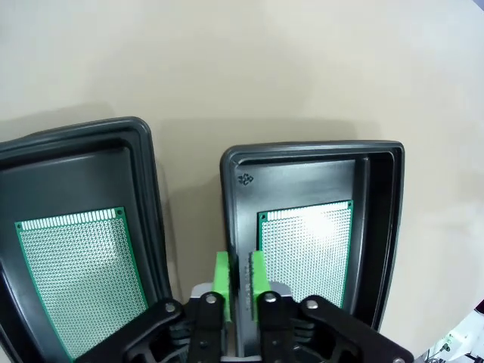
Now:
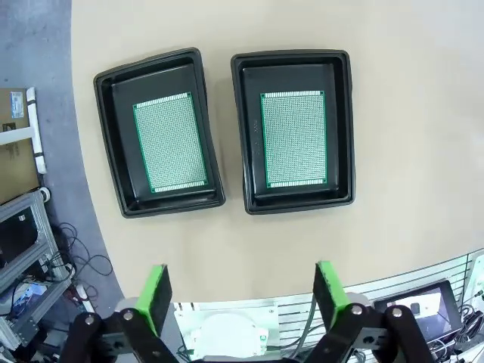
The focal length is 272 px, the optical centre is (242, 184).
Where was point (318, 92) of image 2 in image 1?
[346, 204]
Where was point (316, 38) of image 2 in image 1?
[347, 114]
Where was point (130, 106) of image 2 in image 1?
[11, 224]
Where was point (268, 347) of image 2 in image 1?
out of view
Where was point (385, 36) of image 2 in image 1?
[421, 113]
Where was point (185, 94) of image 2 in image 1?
[112, 213]
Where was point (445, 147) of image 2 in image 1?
[454, 243]
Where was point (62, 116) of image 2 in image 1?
out of view
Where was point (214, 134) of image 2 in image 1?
[171, 285]
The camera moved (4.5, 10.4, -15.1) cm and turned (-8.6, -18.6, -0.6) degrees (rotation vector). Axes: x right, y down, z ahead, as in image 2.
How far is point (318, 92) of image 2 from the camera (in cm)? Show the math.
Same point in image 1: (346, 204)
Lens distortion: too large to triangulate
Estimated depth: about 31.6 cm
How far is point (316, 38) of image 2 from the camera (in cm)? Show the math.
Same point in image 1: (347, 114)
Lens distortion: too large to triangulate
Estimated depth: about 29.9 cm
